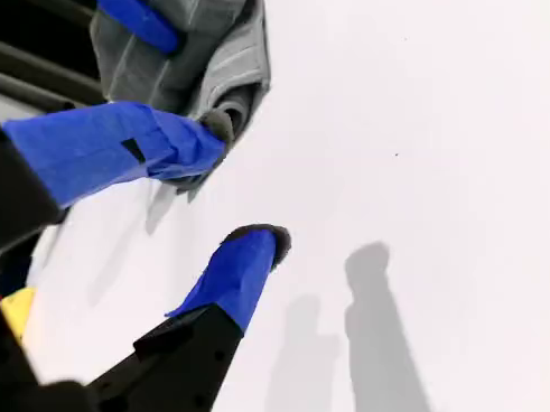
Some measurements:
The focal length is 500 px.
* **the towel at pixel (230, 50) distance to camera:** 0.327 m
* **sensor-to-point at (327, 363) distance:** 0.166 m
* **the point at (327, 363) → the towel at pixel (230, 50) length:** 0.226 m
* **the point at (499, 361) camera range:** 0.115 m
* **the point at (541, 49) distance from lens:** 0.127 m
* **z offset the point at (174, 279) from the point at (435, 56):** 0.151 m
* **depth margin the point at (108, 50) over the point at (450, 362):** 0.236 m
